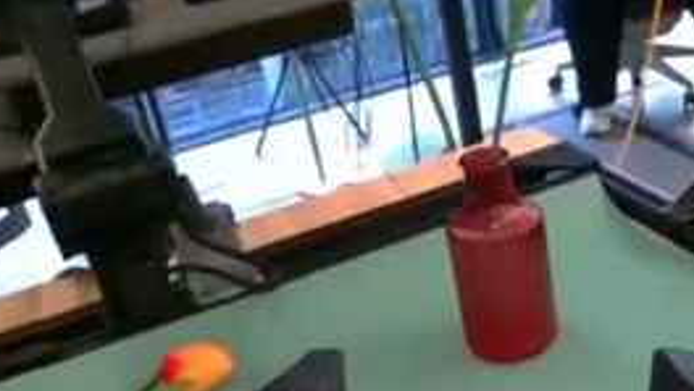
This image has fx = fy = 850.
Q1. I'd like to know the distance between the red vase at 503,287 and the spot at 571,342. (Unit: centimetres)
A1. About 6.4 cm

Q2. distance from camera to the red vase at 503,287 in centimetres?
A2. About 49.4 cm

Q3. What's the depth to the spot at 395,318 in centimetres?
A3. About 58.3 cm

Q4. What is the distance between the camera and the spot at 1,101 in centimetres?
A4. About 112.4 cm

